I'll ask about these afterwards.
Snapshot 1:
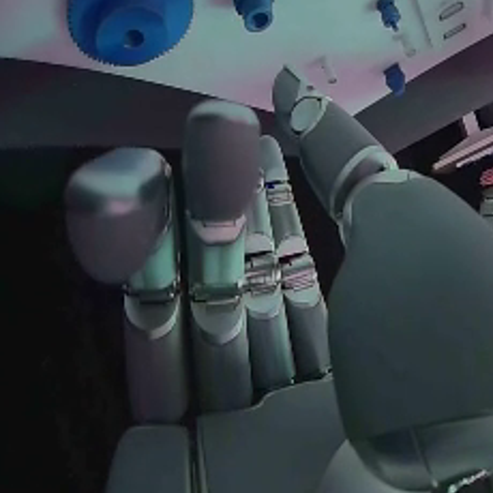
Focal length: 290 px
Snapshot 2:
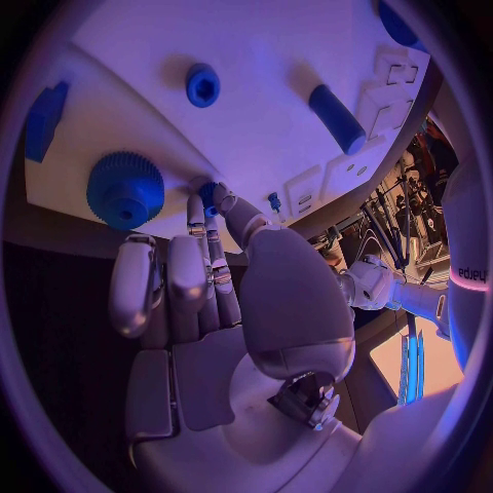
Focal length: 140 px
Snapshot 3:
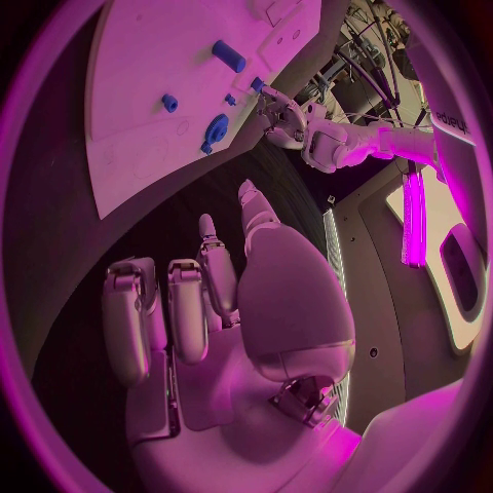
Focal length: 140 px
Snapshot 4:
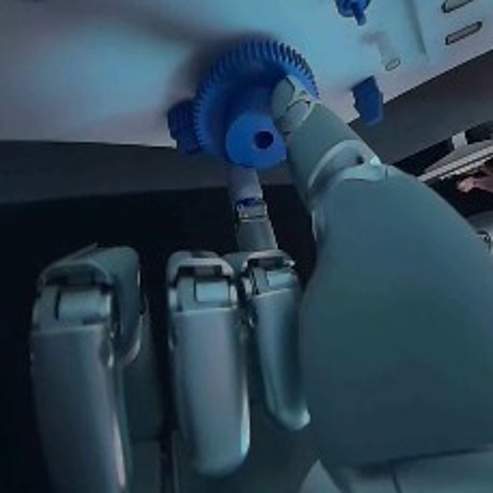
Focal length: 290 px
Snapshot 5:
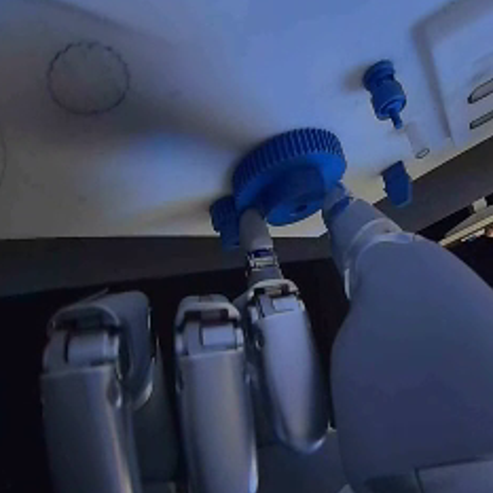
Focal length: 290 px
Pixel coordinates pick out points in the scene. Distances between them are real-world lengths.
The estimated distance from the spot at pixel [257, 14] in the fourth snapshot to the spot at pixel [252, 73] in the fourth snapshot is 23 millimeters.
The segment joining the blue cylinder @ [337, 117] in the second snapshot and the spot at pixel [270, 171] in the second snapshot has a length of 84 millimeters.
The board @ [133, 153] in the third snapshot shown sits 125 millimeters from the camera.
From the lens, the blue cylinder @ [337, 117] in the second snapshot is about 52 millimeters away.
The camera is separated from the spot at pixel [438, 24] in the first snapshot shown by 175 millimeters.
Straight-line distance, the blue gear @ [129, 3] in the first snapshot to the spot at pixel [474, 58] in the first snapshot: 393 millimeters.
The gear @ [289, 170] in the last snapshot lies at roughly 130 millimeters from the camera.
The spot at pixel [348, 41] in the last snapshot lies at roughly 83 millimeters from the camera.
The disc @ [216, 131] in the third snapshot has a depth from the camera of 243 millimeters.
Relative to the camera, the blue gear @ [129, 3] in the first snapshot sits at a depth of 105 millimeters.
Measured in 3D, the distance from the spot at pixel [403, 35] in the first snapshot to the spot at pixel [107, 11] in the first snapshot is 227 millimeters.
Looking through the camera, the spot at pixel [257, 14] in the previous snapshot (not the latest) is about 102 millimeters away.
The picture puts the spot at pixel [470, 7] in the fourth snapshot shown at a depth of 96 millimeters.
